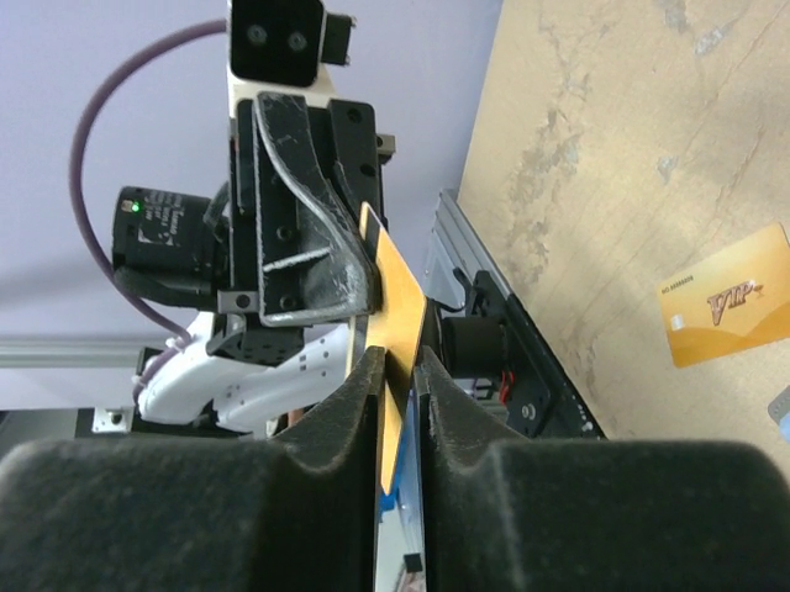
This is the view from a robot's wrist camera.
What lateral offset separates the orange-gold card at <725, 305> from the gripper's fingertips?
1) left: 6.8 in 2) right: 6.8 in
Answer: 2
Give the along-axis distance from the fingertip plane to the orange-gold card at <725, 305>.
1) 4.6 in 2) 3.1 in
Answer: 2
